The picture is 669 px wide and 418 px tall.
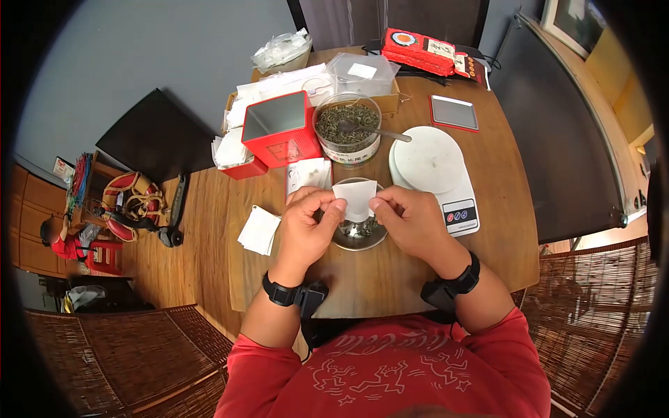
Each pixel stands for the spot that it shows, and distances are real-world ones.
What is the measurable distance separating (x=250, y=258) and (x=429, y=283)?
33.3 cm

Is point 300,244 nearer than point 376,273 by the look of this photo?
Yes

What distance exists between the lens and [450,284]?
271 millimetres

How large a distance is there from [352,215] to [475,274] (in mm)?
208

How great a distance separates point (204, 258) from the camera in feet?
3.920

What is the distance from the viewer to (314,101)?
38.9cm

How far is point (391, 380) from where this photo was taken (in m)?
0.228

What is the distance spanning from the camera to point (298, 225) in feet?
0.913

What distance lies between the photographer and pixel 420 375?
8.58 inches

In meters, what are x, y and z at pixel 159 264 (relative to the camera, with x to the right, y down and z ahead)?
(-1.370, 0.412, 1.201)

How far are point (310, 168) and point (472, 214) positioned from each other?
0.326 meters

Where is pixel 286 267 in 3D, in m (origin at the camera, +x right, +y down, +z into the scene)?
(-0.070, 0.079, 0.291)

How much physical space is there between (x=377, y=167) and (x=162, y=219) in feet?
5.739

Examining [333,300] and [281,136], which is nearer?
[281,136]

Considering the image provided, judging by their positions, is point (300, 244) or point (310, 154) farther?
point (310, 154)

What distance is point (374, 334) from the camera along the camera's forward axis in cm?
39.2

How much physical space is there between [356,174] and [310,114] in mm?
144

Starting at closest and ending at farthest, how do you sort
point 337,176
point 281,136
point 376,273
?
1. point 281,136
2. point 376,273
3. point 337,176

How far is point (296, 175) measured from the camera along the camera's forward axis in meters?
0.421

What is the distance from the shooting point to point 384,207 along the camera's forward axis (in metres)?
0.287

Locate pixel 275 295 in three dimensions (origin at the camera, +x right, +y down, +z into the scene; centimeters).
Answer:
(-9.1, 12.5, 29.5)

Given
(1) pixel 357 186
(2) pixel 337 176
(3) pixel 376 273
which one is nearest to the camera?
(1) pixel 357 186

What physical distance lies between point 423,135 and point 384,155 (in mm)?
88
